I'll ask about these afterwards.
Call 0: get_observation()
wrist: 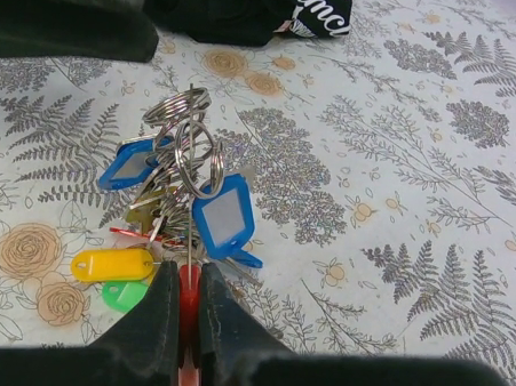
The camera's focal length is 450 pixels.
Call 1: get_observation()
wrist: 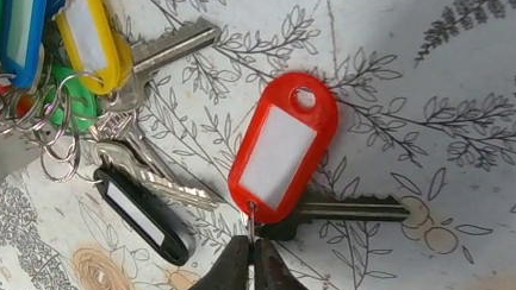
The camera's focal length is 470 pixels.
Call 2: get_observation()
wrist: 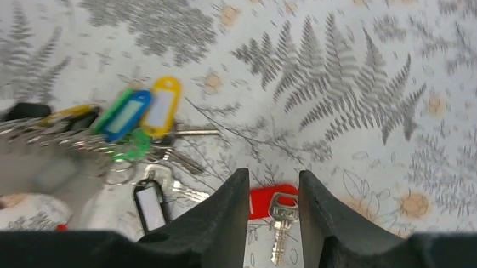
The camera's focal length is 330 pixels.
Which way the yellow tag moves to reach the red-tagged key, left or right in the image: right.
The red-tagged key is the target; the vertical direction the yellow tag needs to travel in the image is down.
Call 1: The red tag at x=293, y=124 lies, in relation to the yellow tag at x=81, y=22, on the right side of it in the image.
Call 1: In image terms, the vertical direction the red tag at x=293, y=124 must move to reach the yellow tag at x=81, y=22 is up.
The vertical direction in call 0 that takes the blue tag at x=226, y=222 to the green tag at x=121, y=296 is down.
